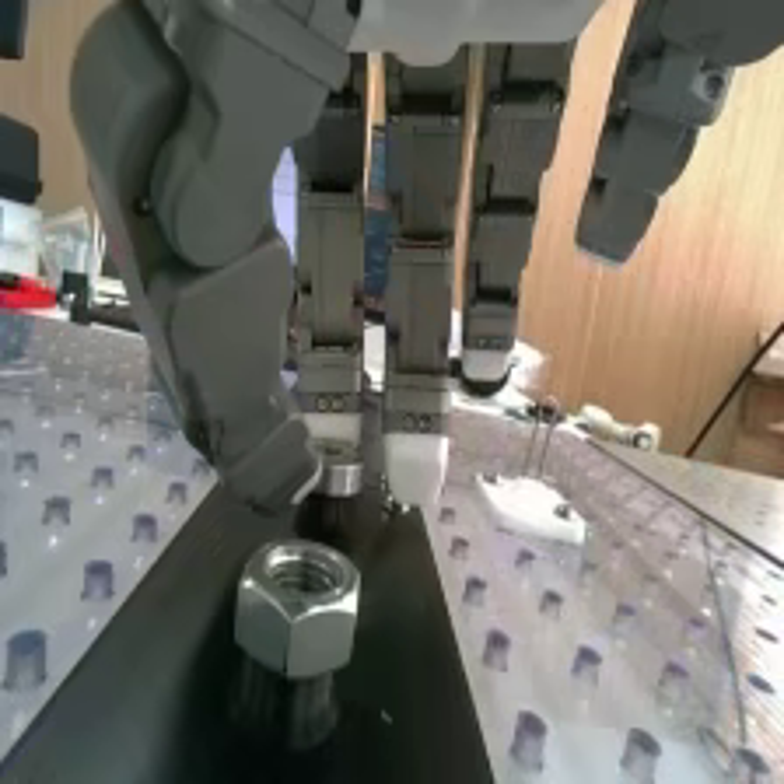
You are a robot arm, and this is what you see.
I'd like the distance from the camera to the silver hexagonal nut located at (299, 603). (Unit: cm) 7.0 cm from the camera.
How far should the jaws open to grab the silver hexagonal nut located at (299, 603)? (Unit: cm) 1.7 cm
